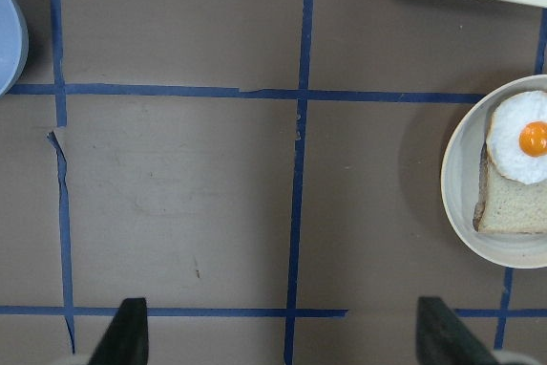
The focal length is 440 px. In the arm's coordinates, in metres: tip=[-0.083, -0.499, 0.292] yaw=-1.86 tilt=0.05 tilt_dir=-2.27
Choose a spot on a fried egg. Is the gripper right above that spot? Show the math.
Fried egg: pixel (515, 140)
Where the gripper would land: (245, 167)
Error right in the image ≈ 0.264 m
Error up in the image ≈ 0.023 m
Image right, in the arm's axes = (cos(yaw), sin(yaw)) = (cos(-1.86), sin(-1.86)) = (-0.285, -0.958)
Image up, in the arm's axes = (-sin(yaw), cos(yaw)) = (0.958, -0.285)
Move = error right × image right + error up × image up = 0.264 × (-0.285, -0.958) + 0.023 × (0.958, -0.285) = (-0.053, -0.259) m
New position = tip + move = (-0.083, -0.499) + (-0.053, -0.259) = (-0.136, -0.758) m
Distance to move = √((-0.053)² + (-0.259)²) = 0.264 m
Lined up (within 0.02 m)? 0.264 ≥ 0.02, so no
